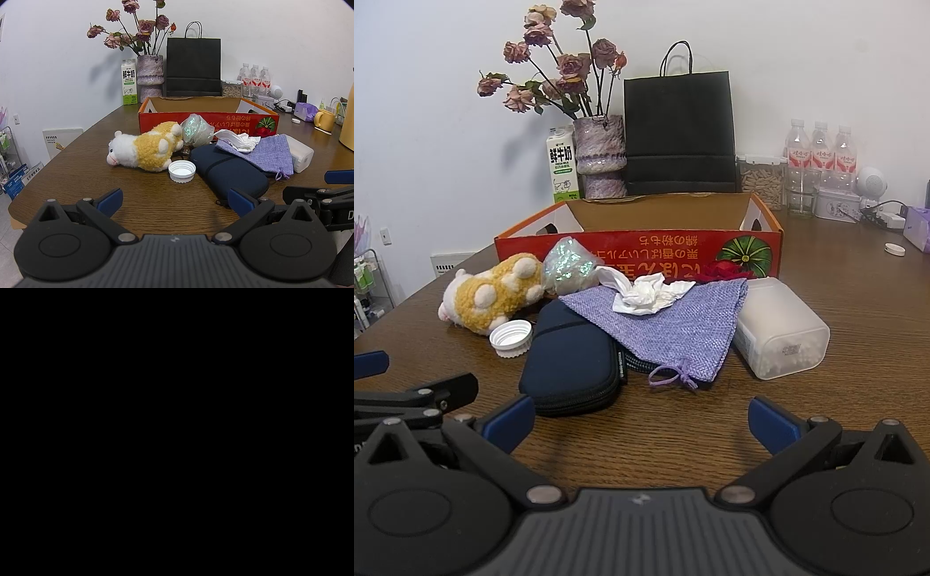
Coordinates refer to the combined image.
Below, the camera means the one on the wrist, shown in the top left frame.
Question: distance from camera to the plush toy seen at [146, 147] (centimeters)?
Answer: 23.9

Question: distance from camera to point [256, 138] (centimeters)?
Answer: 29.8

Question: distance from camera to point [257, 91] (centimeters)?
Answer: 73.9

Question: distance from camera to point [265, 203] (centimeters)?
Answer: 8.6

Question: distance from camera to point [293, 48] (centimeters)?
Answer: 67.2

